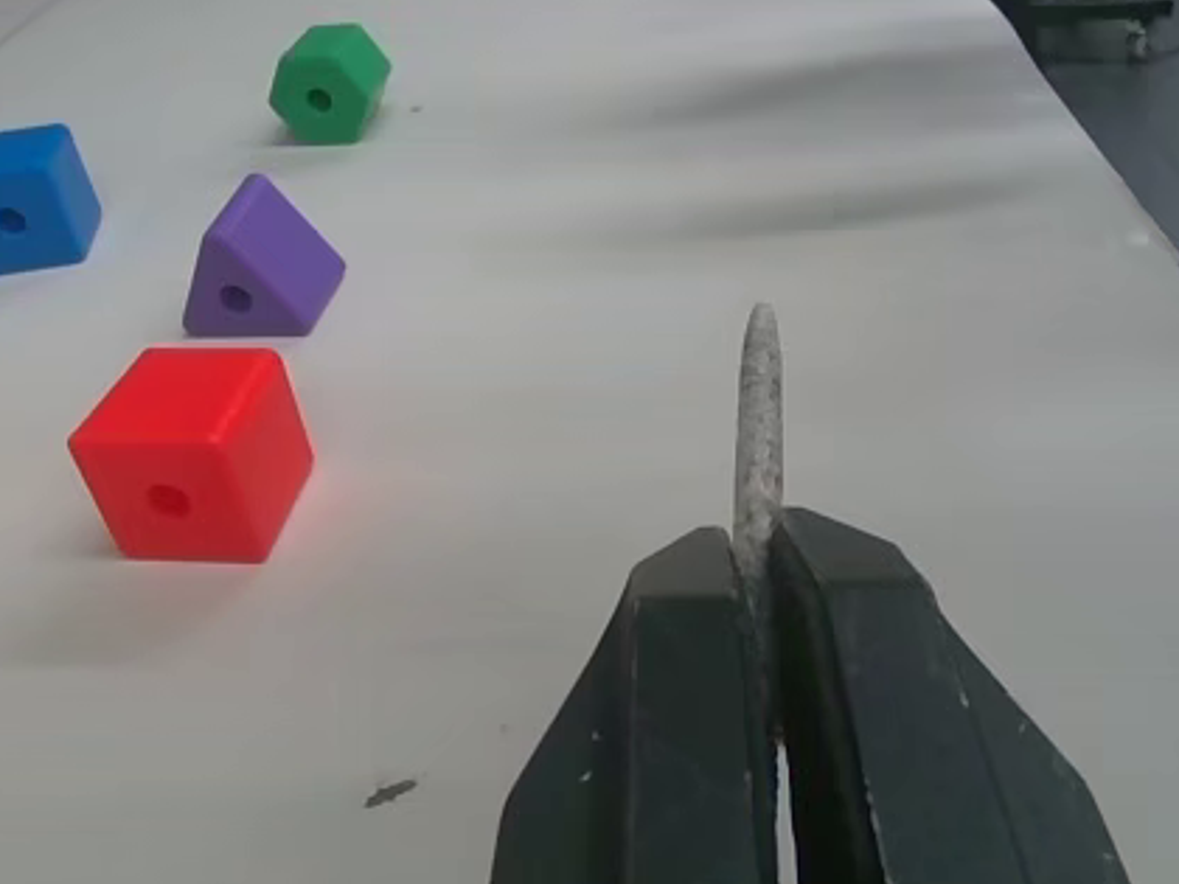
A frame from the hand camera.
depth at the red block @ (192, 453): 7 inches
